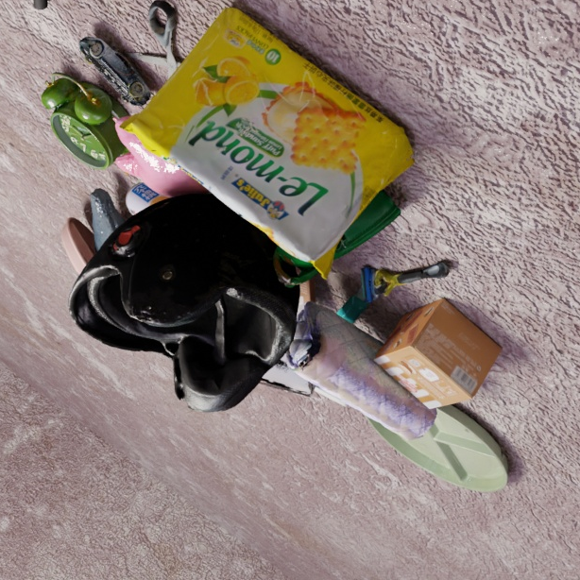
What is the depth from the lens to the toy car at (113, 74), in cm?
102.4
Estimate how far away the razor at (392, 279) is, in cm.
98.5
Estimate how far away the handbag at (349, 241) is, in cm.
91.1
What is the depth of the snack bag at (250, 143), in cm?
82.6
